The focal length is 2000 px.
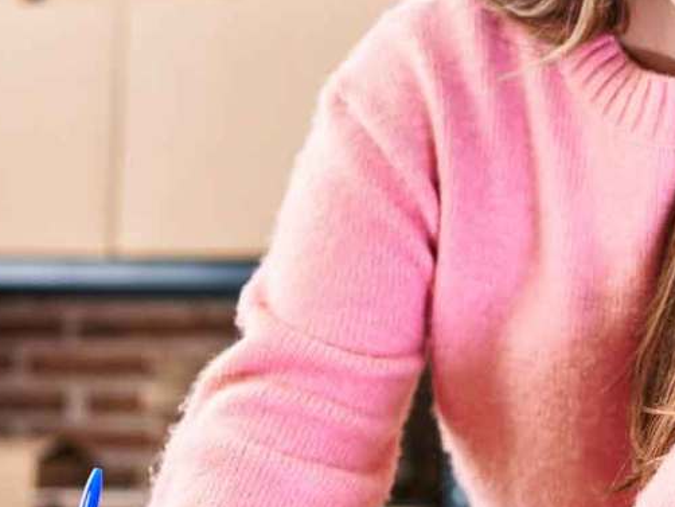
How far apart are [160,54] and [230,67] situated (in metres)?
0.11

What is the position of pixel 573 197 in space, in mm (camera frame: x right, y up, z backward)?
(168, 40, -1418)

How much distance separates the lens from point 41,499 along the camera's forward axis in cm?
284

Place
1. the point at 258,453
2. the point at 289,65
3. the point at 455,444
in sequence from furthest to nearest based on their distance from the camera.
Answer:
the point at 289,65, the point at 455,444, the point at 258,453

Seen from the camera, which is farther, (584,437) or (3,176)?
(3,176)

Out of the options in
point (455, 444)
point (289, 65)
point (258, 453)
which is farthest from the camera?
point (289, 65)

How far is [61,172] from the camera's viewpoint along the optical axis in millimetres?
2815

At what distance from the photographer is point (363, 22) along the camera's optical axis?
2.67 meters

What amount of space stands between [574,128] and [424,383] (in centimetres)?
129

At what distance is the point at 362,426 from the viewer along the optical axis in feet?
4.39

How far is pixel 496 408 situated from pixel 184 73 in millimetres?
1381

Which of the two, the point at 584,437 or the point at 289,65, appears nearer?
the point at 584,437

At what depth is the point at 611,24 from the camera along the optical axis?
1.45 m

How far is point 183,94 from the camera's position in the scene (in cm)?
275

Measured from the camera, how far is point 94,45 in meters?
2.80

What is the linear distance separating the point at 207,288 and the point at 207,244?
0.17 m

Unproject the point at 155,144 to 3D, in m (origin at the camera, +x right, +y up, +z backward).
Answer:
(-0.25, 0.15, -2.76)

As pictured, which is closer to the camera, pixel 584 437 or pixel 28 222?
pixel 584 437

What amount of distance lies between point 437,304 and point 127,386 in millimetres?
1872

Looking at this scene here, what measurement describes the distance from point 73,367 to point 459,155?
1.94 metres

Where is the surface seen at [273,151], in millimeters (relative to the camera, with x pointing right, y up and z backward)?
(-86, 138, -2708)

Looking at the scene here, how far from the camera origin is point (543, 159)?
1.43m

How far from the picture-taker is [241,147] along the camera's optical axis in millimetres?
2726
